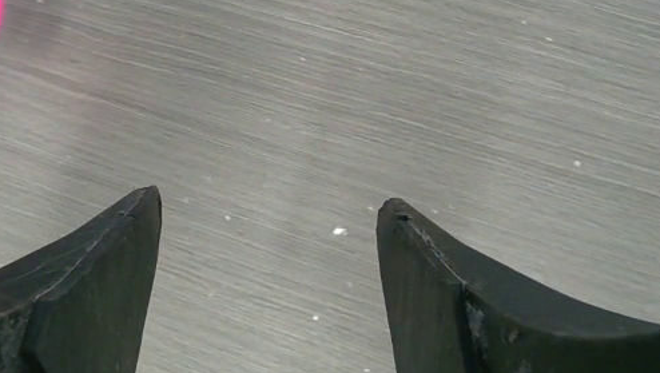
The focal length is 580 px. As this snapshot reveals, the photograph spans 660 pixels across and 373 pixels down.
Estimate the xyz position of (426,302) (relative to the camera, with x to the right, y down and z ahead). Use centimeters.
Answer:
(1.6, 2.0, 10.3)

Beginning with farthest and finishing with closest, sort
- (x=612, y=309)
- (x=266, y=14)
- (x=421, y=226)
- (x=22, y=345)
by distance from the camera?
(x=266, y=14), (x=612, y=309), (x=421, y=226), (x=22, y=345)

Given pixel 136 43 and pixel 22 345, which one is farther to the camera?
pixel 136 43

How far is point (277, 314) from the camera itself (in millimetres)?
418

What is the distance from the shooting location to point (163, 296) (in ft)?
1.388

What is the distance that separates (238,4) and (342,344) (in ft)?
0.868

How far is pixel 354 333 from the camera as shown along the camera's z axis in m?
0.415

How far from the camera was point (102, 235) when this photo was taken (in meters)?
0.109

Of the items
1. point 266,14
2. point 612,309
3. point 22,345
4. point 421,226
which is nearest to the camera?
point 22,345

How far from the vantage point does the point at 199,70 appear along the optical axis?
43.5cm

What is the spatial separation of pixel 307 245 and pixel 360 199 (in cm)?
5.0

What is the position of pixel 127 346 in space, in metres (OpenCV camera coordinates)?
(-0.043, 0.034, 0.120)

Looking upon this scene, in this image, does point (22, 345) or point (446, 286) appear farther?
point (446, 286)

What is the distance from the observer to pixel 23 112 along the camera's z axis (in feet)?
1.442

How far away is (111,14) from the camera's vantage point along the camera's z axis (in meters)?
0.442

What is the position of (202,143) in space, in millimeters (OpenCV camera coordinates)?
(-97, -33, 431)

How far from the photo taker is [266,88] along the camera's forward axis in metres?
0.432

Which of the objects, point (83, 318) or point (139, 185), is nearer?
point (83, 318)

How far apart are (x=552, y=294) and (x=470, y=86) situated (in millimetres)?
351

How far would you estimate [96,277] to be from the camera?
3.79 inches

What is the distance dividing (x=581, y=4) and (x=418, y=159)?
163 millimetres

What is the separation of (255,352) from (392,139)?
18.1cm

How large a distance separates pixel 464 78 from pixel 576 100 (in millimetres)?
79
